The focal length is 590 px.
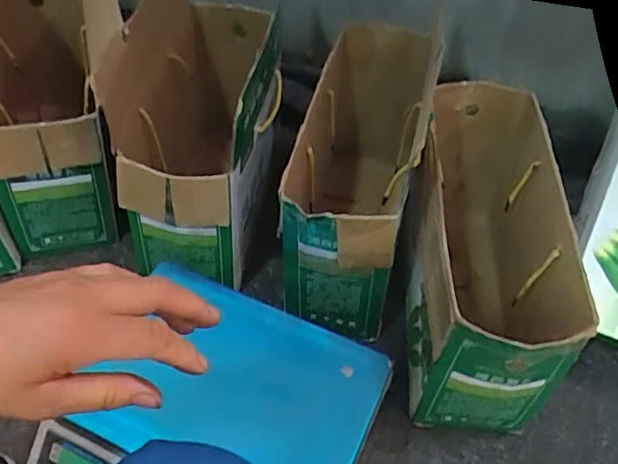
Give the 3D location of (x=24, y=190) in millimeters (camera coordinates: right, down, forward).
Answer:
(-359, -52, 743)

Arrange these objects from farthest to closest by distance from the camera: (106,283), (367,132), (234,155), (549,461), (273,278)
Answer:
(367,132)
(273,278)
(549,461)
(234,155)
(106,283)

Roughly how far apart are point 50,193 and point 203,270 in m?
0.222

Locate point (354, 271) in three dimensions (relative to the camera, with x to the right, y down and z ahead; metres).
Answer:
(0.053, 0.046, 0.688)

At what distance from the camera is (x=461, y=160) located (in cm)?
85.6

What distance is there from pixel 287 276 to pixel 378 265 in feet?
0.425

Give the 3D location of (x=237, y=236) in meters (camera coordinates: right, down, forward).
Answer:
(-0.093, 0.006, 0.760)

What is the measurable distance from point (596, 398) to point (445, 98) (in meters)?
0.436

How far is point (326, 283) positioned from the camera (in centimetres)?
72.2

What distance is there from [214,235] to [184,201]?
2.72 inches

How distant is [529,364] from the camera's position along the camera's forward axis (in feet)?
1.853

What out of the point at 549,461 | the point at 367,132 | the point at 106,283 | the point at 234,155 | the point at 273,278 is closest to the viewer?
the point at 106,283

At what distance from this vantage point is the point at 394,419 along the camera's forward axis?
739 mm

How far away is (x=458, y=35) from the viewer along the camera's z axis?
0.859m

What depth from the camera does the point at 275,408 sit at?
2.190 feet

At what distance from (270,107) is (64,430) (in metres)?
0.454

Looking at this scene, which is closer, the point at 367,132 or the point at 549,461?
the point at 549,461

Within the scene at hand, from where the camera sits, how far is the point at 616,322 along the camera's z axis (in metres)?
0.701

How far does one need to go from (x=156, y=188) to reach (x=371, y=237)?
24.8cm

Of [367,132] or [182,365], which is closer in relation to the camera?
[182,365]

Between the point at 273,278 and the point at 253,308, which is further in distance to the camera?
the point at 273,278

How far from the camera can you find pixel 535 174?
2.345 feet

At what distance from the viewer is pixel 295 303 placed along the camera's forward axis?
2.527 feet
